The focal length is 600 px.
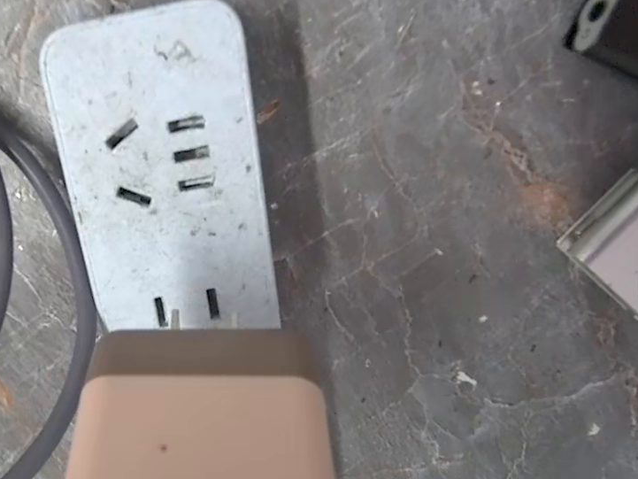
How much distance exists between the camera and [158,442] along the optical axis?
0.086 metres

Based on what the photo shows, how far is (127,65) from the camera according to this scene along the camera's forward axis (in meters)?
0.119

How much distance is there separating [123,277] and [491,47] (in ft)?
0.350

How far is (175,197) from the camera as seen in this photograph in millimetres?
131

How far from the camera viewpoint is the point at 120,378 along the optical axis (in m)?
0.094

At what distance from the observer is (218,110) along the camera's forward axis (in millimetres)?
126

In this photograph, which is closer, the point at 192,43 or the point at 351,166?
the point at 192,43

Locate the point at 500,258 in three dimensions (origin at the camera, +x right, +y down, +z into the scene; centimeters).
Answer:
(4.8, 0.5, 18.6)

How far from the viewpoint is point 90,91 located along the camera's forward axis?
119 millimetres

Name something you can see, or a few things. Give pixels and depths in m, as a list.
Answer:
- power strip (162,146): 0.126 m
- pink charger (194,476): 0.083 m

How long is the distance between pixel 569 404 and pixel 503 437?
22 millimetres

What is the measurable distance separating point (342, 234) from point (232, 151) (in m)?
0.053

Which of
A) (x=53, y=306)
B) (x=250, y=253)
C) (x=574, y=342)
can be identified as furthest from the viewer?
(x=574, y=342)

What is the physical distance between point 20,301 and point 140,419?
3.67 inches

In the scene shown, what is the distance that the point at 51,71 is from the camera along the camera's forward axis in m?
0.115

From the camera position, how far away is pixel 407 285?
18.4cm

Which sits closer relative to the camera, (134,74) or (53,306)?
(134,74)

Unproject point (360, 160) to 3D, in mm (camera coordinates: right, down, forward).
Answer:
(9, -20, 167)
